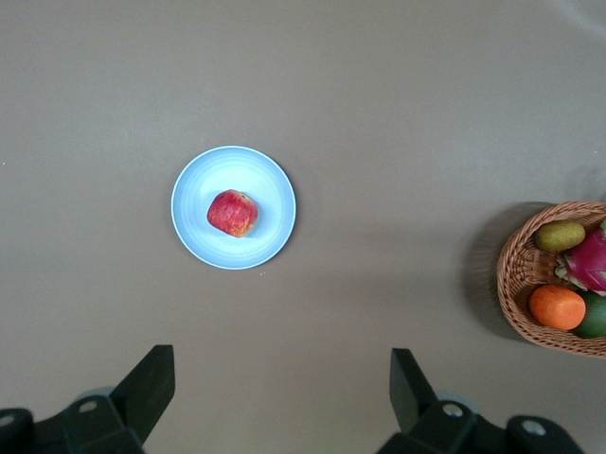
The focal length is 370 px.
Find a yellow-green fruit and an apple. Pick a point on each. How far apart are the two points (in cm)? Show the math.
Yellow-green fruit: at (556, 235), depth ≈ 56.4 cm
Apple: at (232, 213), depth ≈ 53.9 cm
Offset in the image plane ≈ 49.7 cm
Depth offset = 56.4 − 53.9 = 2.5 cm
Distance = √(offset in the image plane² + depth offset²) = √(49.7² + 2.5²) = 49.8 cm
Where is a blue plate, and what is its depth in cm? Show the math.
Location: (242, 169)
Opposite edges: (171, 207), (294, 207)
Size in pixels = 294 − 171 = 123 px
Real size ≈ 19.8 cm
Depth = focal length × real size / size in pixels = 370 × 19.8 / 123 = 59.6 cm
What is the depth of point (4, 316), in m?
0.626
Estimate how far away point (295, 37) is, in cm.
57.8
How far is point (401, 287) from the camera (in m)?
0.638
